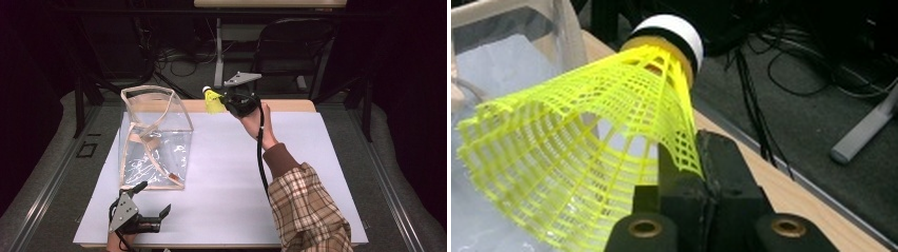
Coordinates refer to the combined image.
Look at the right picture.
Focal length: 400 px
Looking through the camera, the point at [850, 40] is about 162.0 centimeters away.
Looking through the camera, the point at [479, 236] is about 32.2 centimeters away.
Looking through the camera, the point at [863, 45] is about 190.4 centimeters away.
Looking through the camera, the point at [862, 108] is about 161.4 centimeters away.
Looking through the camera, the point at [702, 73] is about 163.5 centimeters away.
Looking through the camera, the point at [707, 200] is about 8.0 centimeters away.
